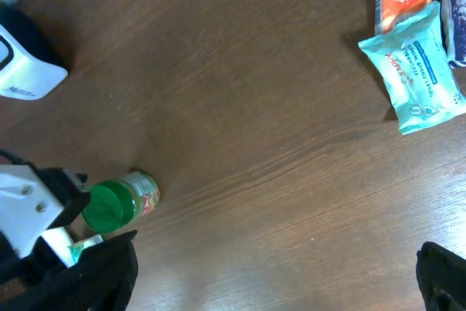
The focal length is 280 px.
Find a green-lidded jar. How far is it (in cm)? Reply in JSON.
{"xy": [125, 197], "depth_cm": 35.9}
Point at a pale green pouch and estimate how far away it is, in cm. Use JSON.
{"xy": [406, 52], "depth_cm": 28.6}
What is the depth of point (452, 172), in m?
0.339
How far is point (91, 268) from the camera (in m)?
0.074
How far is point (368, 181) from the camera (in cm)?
36.2
